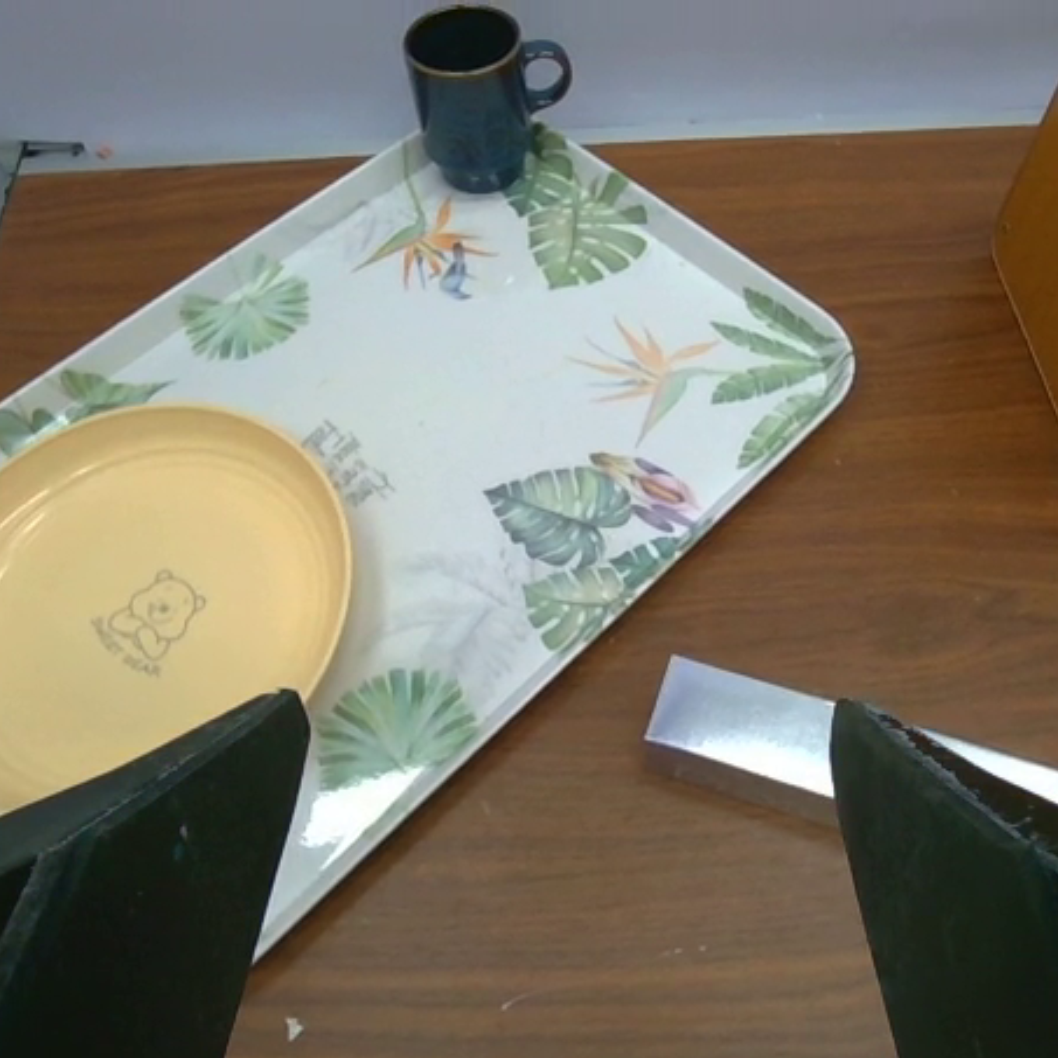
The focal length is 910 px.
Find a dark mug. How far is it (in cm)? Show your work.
Pixel: (468, 57)
Opposite edges: (407, 59), (532, 128)
Size in the image = √((532 - 407)² + (128 - 59)²) = 143 px
True size ≈ 7.7 cm
Depth = focal length × true size / size in the image = 910 × 7.7 / 143 = 49.0 cm
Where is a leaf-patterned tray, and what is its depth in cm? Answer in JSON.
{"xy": [540, 379], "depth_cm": 47.3}
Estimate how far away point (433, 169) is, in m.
0.543
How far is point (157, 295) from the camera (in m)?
0.512
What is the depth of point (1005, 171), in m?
0.546
